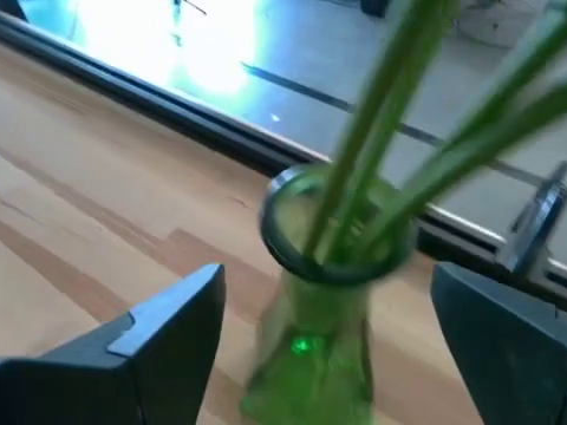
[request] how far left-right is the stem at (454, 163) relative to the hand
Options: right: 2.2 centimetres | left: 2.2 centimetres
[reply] right: 2.2 centimetres
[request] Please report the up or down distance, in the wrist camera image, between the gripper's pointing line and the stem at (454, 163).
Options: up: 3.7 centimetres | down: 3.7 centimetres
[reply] up: 3.7 centimetres
